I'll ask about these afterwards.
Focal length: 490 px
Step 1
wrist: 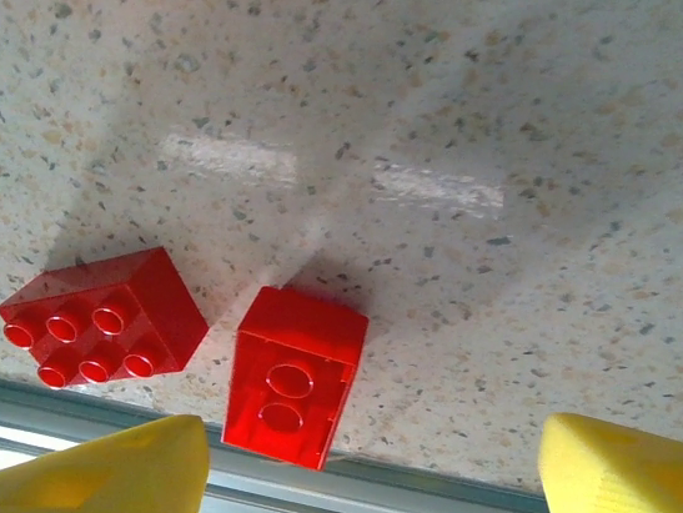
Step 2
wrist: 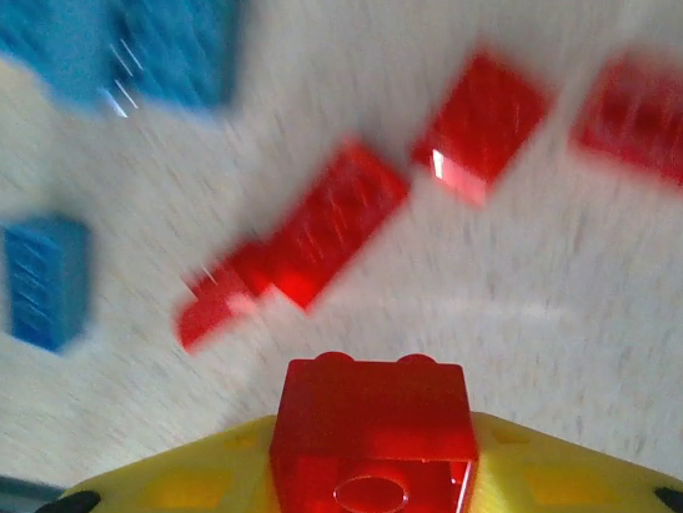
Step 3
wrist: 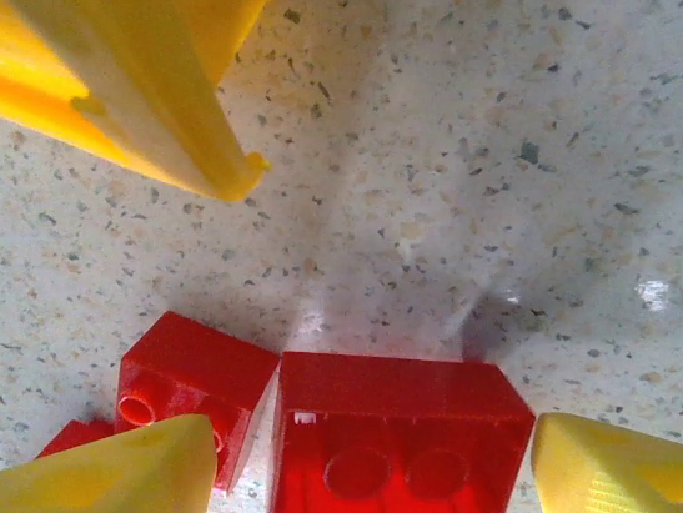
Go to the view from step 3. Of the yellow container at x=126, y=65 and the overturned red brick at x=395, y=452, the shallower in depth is the yellow container.
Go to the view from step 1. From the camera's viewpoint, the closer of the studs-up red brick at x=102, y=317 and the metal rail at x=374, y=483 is the studs-up red brick.
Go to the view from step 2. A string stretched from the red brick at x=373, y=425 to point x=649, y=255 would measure 15.0 cm.
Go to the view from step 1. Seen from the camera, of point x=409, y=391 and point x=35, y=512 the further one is point x=409, y=391.
